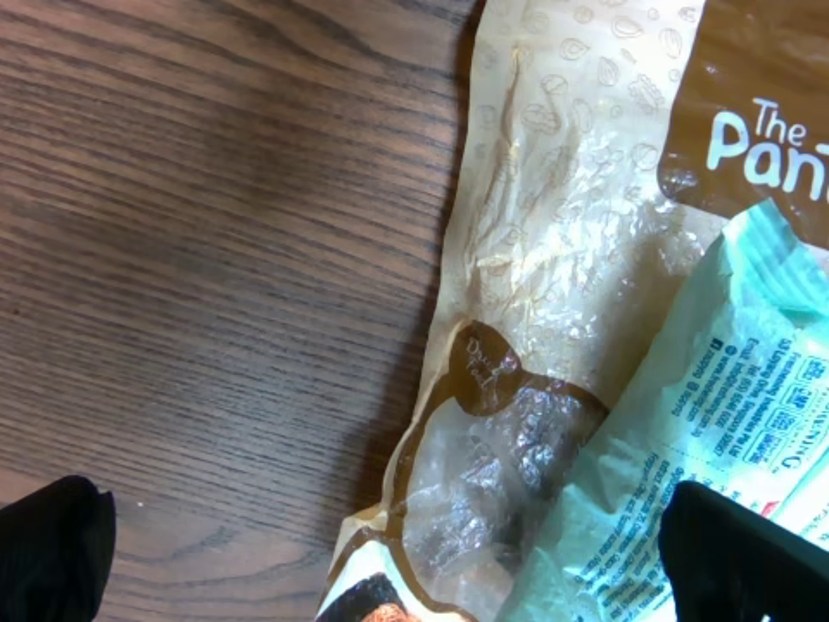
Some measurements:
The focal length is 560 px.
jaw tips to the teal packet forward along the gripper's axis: 0.7 cm
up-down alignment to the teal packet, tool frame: 2.3 cm up
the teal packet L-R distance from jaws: 6.7 cm to the right
